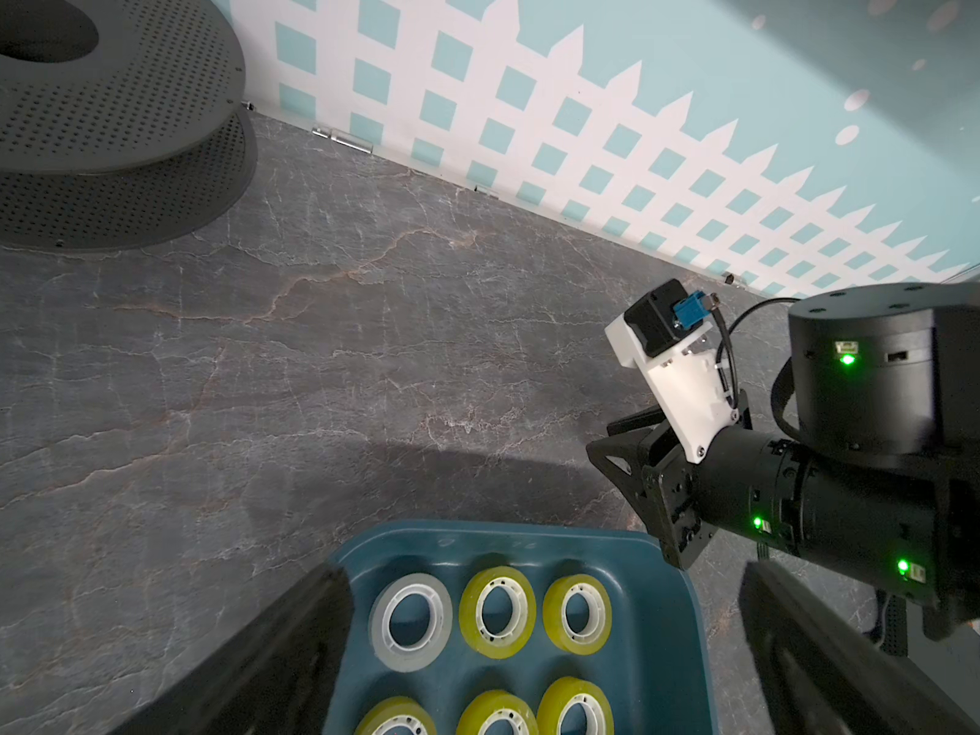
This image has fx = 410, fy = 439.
TCP to the yellow roll located at [568, 693] along tool axis: 84 millimetres
gripper tip distance to the tape roll located at [499, 644]: 206 millimetres
the yellow roll located at [568, 693] lateral displacement from the jaws: right: 19 millimetres
